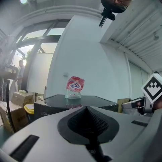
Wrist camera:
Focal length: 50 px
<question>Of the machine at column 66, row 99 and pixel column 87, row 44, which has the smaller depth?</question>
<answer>Looks like the machine at column 66, row 99.</answer>
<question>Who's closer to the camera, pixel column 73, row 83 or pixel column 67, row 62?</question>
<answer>Pixel column 73, row 83 is closest.</answer>
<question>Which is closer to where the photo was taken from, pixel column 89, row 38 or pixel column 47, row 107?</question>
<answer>pixel column 47, row 107</answer>
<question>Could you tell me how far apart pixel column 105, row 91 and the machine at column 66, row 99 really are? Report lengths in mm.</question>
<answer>That's roughly 1006 mm.</answer>
